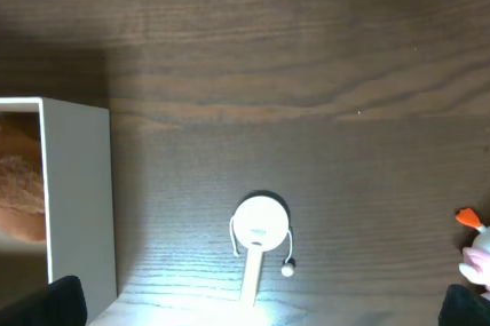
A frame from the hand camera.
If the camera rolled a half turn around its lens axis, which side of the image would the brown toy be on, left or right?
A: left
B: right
B
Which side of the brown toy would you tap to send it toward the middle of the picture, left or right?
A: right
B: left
B
